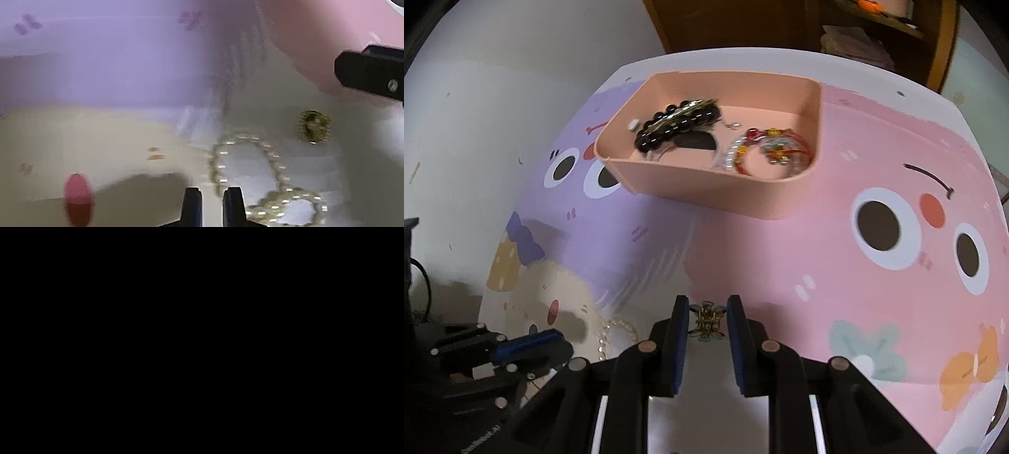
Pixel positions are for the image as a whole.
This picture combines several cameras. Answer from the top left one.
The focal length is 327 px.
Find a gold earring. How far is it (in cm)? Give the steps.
Position in the image: (314, 123)
Edges: (312, 144), (316, 111)
Size in pixels = √((316 − 312)² + (144 − 111)²) = 33 px
Real size ≈ 1.8 cm
Distance = focal length × real size ÷ size in pixels = 327 × 1.8 ÷ 33 = 17.8 cm
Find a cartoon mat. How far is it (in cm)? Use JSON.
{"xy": [49, 75], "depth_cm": 15.3}
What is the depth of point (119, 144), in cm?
15.0
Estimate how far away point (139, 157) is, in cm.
15.0
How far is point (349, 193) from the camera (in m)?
0.17
